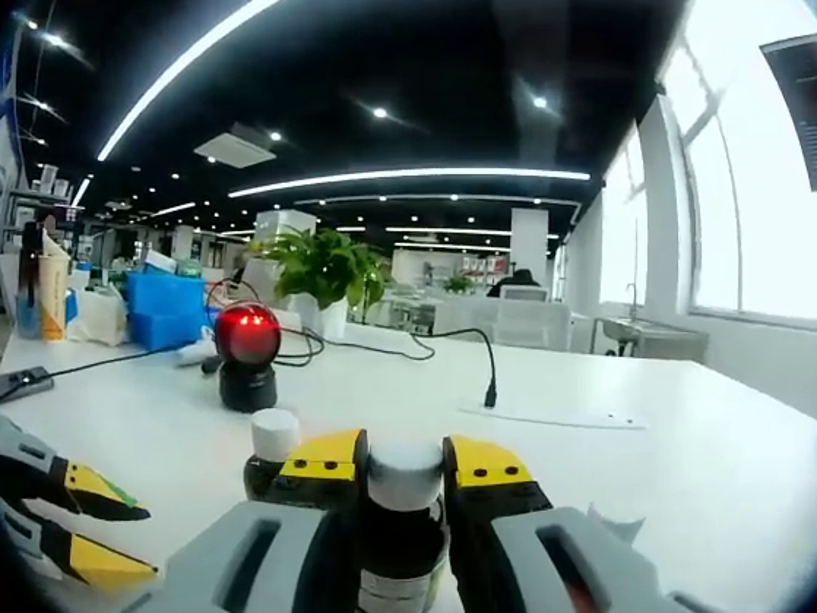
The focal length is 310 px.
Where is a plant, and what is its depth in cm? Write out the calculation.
Location: (325, 265)
Edges: (323, 230), (328, 306)
Span in the image = √((328 − 323)² + (306 − 230)²) = 76 px
True span ≈ 20.5 cm
Distance = focal length × true span / span in the image = 310 × 20.5 / 76 = 83.6 cm
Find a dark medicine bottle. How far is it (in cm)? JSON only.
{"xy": [404, 528], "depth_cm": 9.3}
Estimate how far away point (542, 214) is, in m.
5.102
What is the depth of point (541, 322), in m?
1.042
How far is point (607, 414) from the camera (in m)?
0.393
